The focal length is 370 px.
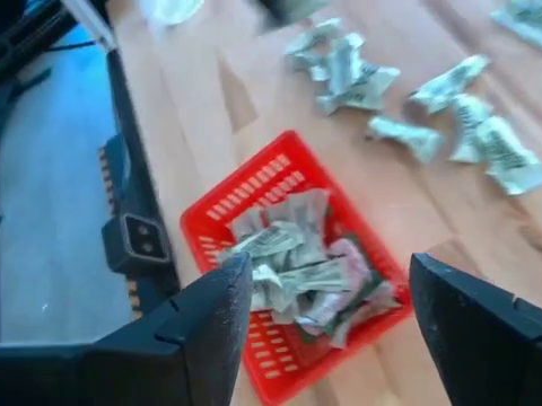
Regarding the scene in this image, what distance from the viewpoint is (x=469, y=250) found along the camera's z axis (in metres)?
0.241

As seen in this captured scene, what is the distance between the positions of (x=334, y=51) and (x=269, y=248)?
19.7 cm

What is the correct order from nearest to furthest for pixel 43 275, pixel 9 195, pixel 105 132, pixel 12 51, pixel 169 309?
pixel 169 309 → pixel 12 51 → pixel 43 275 → pixel 105 132 → pixel 9 195

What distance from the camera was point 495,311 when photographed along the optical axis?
66 millimetres

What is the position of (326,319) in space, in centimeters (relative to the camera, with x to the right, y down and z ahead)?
(3.8, 7.8, 24.1)

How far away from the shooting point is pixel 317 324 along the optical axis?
0.238 metres

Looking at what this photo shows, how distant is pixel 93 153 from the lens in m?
1.826

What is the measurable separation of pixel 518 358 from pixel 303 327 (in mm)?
205

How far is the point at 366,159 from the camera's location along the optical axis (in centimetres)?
29.8

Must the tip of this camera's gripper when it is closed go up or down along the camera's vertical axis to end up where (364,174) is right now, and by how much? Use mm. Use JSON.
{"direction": "up", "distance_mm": 42}

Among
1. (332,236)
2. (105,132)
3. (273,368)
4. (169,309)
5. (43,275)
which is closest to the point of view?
(169,309)

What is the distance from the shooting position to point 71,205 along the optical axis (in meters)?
1.764

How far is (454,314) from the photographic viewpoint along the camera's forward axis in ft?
0.255

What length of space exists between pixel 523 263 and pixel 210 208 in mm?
223

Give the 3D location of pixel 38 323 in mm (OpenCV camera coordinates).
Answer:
(-965, 503, 1603)

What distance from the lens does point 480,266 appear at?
0.773ft

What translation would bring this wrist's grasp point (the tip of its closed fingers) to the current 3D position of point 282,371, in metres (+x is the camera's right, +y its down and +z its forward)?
(-0.011, 0.094, 0.136)

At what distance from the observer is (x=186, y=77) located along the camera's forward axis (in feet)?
1.406

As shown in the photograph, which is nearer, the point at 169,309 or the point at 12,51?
the point at 169,309

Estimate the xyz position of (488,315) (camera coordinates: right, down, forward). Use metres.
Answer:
(0.041, 0.021, 0.066)

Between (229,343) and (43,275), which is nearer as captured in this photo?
(229,343)

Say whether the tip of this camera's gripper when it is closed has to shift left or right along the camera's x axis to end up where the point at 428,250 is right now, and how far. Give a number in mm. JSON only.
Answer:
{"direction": "right", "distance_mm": 93}

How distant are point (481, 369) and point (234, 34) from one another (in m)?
0.422

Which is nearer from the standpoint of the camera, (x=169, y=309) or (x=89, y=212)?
(x=169, y=309)

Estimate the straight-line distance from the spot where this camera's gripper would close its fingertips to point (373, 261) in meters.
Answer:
0.164

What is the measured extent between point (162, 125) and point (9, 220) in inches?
76.14
